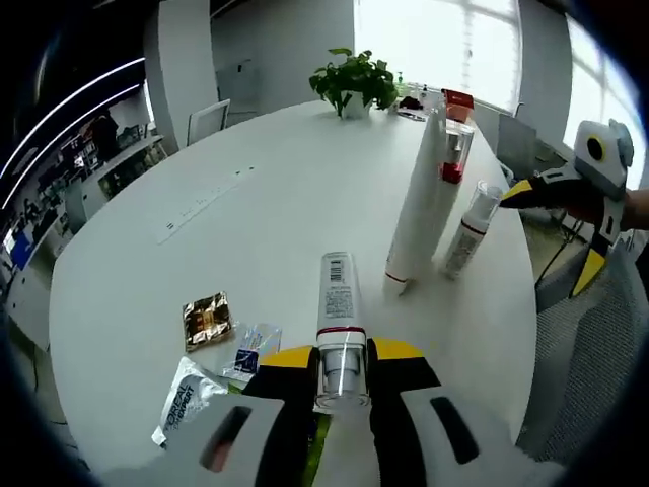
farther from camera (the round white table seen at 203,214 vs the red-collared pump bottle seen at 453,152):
The round white table
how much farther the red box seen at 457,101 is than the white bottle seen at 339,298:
25.9 in
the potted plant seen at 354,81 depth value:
25.0 in
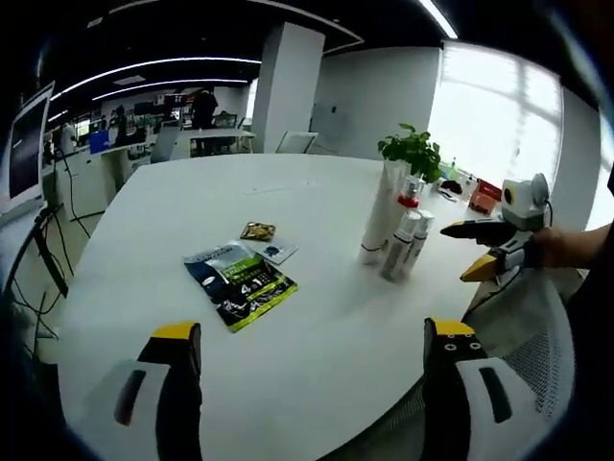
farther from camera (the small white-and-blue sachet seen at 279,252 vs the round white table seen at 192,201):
The round white table
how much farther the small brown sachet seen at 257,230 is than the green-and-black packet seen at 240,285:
5.3 in
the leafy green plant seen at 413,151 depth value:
34.5 in
